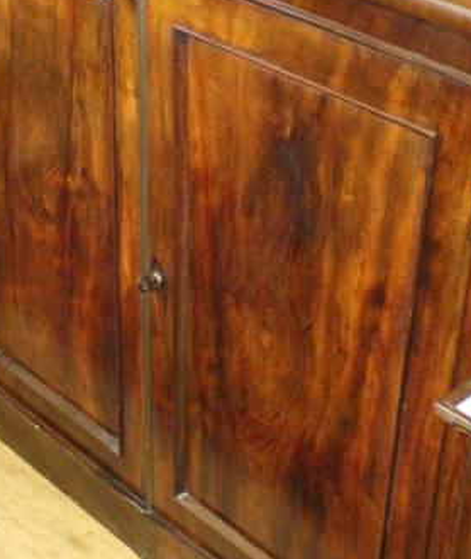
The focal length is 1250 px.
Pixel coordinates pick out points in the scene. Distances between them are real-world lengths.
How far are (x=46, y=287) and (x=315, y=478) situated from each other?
0.61 m

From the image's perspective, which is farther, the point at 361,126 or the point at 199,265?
the point at 199,265

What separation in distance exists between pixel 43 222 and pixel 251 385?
19.1 inches

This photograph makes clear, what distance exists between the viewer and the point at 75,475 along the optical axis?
2.19 meters

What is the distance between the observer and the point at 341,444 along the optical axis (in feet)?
5.30

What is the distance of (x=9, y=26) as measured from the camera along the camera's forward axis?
6.14ft

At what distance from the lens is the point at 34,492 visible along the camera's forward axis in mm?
2257

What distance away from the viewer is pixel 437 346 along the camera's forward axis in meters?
1.42

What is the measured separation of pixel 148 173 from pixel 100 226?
17 centimetres

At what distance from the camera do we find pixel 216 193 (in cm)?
164

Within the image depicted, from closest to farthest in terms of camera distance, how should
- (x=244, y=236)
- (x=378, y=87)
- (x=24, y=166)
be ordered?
(x=378, y=87), (x=244, y=236), (x=24, y=166)

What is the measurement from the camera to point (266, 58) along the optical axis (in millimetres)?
1474

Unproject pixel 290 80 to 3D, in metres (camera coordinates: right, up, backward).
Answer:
(0.06, 0.23, -1.46)

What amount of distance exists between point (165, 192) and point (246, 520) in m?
0.51

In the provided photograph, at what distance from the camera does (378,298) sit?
147 cm

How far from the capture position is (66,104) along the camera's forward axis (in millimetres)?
1829

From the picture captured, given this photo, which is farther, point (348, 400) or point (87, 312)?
point (87, 312)

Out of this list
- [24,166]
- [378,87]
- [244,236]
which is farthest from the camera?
[24,166]

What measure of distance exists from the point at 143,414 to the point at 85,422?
19cm

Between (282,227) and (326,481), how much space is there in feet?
1.17

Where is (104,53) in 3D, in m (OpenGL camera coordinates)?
(-0.18, 0.31, -1.72)

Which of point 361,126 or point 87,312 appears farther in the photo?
point 87,312

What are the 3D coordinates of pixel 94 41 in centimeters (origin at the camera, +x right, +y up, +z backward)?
(-19, 33, -173)
